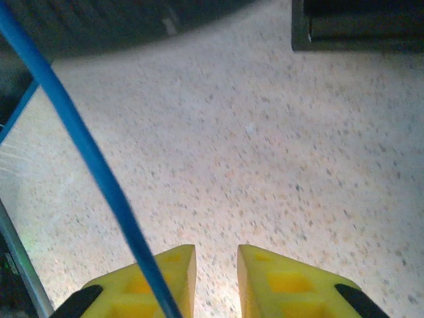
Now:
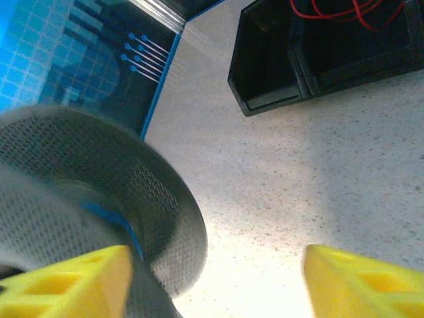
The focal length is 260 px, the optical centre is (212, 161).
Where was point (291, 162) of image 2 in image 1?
[371, 166]
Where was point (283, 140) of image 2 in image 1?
[356, 116]
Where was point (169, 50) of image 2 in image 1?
out of view
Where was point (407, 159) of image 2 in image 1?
out of view
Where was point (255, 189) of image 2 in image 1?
[277, 190]
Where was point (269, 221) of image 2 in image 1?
hidden
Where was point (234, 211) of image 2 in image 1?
[224, 218]
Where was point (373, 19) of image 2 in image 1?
out of view
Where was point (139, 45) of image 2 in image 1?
out of view
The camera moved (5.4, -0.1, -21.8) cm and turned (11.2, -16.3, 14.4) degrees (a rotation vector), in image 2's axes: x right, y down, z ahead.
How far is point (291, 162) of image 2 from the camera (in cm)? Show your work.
Same point in image 1: (371, 166)
Lens distortion: small
With the camera's turn undone = (371, 166) rotated by (-11.2, 16.3, -14.4) degrees = (502, 163)
Shift in x = 502 − 291 = 211 px
Pixels from centre = 502 − 212 = 290 px
Depth = (focal length × move right − pixels from centre × move ahead) ÷ shift = (260 × 5.4 − 290 × (-21.8)) ÷ 211 = (1404 − (-6322)) ÷ 211 = 7726 ÷ 211 = 36.6 cm
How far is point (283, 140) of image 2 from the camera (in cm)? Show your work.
Same point in image 1: (356, 116)
Lens distortion: small
With the camera's turn undone = (356, 116) rotated by (-11.2, 16.3, -14.4) degrees = (452, 111)
Shift in x = 452 − 283 = 169 px
Pixels from centre = 452 − 212 = 240 px
Depth = (focal length × move right − pixels from centre × move ahead) ÷ shift = (260 × 5.4 − 240 × (-21.8)) ÷ 169 = (1404 − (-5232)) ÷ 169 = 6636 ÷ 169 = 39.3 cm
